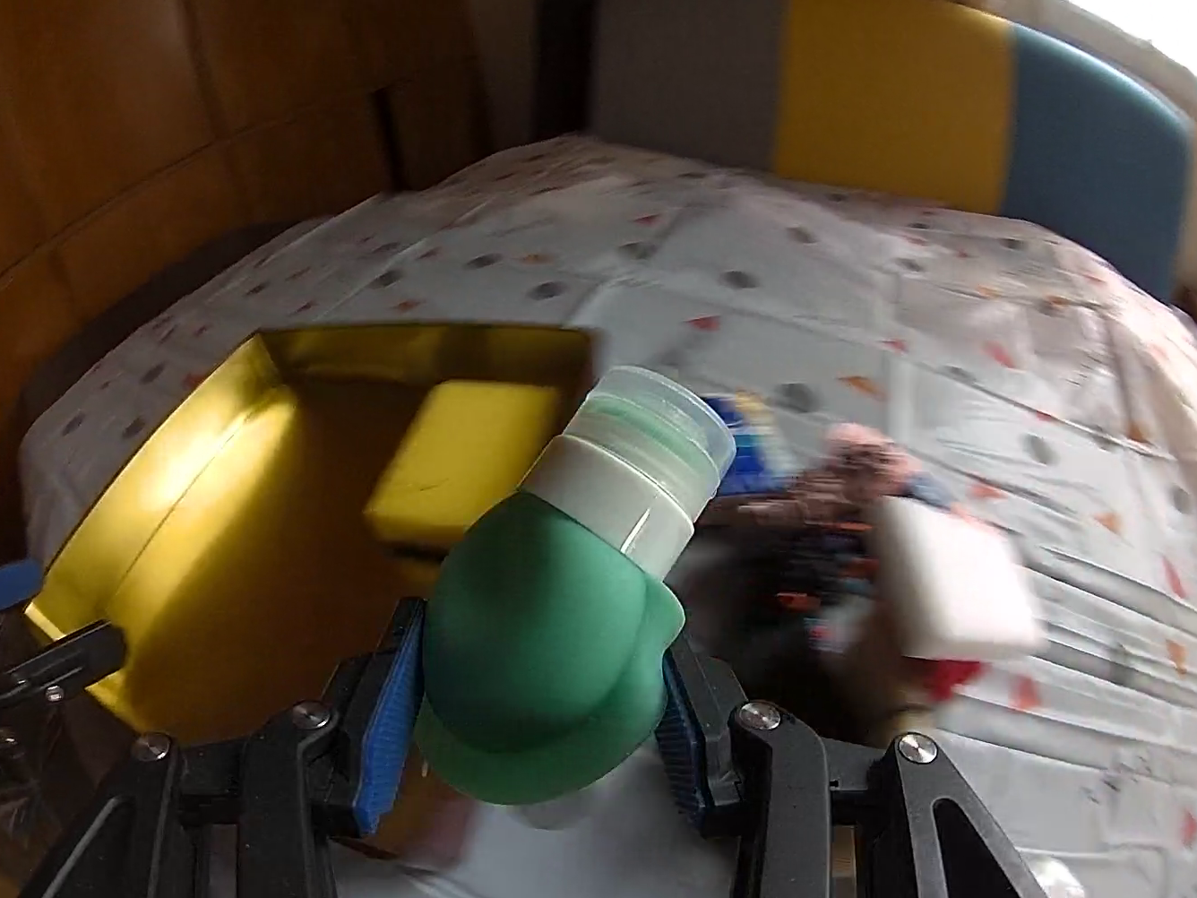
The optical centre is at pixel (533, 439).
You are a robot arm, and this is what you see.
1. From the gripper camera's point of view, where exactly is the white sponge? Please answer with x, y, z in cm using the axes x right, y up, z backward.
(13.9, -4.0, -13.7)
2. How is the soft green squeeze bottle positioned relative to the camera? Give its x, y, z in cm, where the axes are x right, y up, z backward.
(0.4, -2.7, -9.1)
